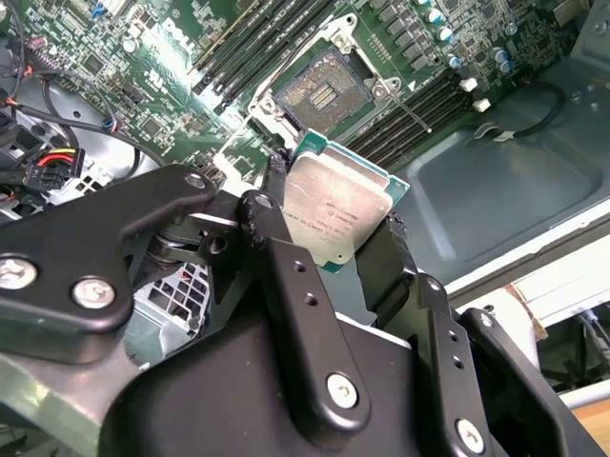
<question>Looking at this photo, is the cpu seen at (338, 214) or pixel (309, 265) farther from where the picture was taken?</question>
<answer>The cpu seen at (338, 214)</answer>
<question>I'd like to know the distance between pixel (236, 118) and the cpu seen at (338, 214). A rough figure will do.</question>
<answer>About 7in</answer>
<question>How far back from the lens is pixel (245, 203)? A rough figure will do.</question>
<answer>About 4in</answer>
